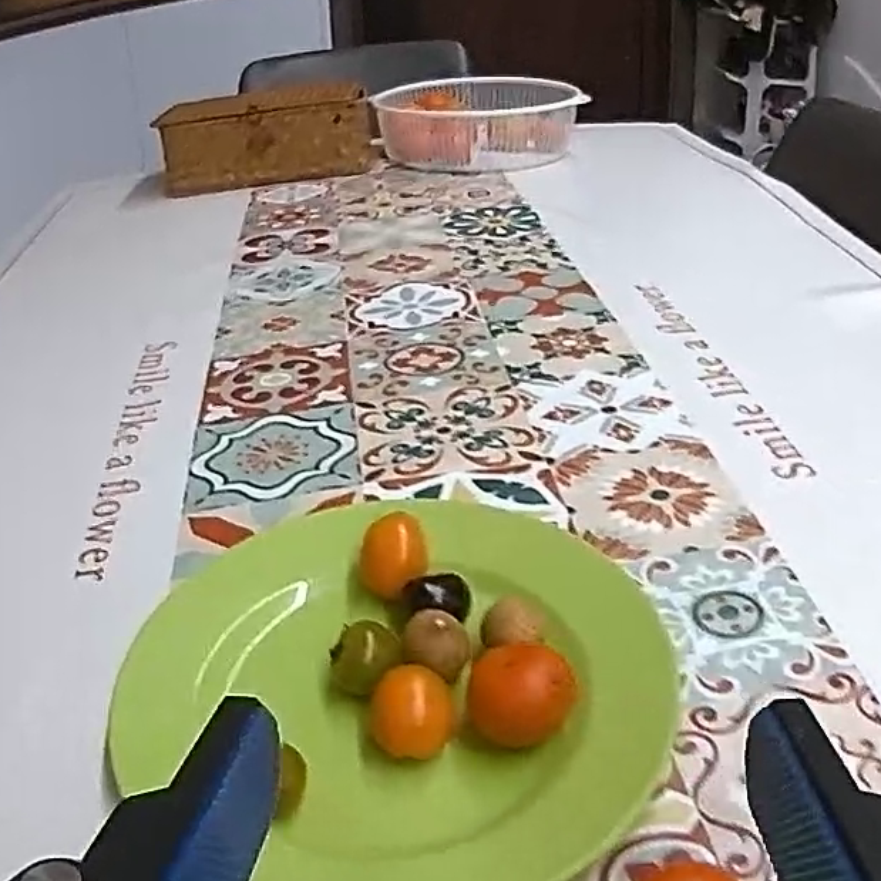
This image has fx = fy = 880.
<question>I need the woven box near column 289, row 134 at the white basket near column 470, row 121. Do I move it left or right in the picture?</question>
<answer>right</answer>
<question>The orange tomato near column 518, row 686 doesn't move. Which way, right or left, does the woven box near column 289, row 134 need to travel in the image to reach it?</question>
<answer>right</answer>
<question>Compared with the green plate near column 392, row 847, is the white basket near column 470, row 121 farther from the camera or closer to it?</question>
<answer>farther</answer>
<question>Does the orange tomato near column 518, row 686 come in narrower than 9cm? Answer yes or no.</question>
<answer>Yes.</answer>
